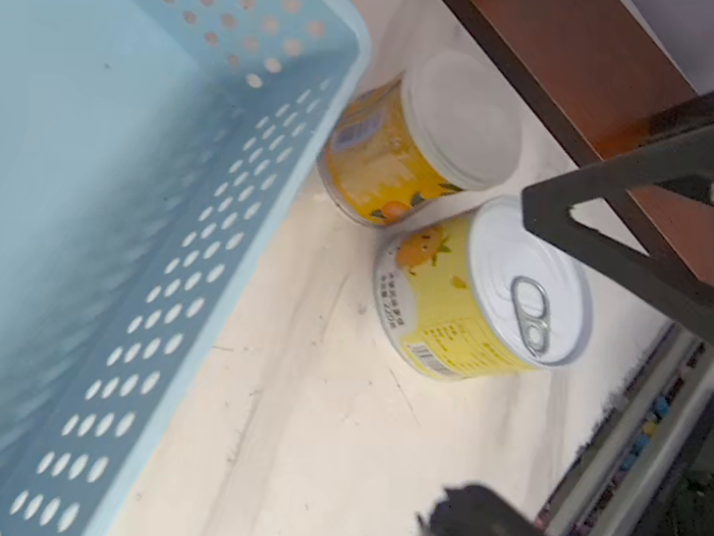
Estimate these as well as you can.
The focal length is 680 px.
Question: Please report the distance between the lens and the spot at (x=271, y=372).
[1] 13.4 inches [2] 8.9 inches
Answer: 1

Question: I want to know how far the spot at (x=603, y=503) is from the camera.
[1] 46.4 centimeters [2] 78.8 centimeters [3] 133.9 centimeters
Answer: 1

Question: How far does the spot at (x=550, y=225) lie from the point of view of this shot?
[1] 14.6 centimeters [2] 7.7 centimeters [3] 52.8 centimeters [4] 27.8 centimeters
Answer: 4

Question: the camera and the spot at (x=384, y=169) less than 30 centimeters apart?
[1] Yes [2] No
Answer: 2

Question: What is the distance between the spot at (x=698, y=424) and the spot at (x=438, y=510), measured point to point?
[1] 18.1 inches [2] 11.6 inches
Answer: 1

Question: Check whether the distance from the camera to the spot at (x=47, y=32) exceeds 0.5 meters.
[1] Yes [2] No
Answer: 2

